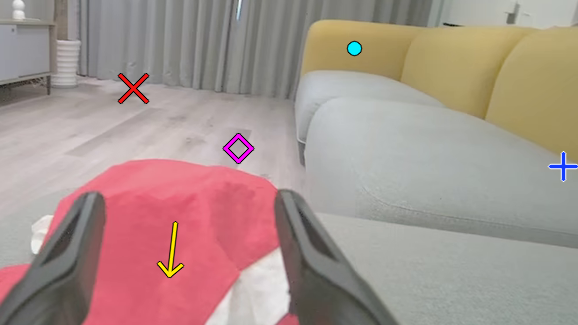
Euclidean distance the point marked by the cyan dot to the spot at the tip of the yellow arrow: 2.8m.
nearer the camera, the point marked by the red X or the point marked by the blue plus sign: The point marked by the blue plus sign.
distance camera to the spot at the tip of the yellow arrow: 0.2m.
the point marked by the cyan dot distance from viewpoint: 2.9m.
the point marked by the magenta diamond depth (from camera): 2.1m.
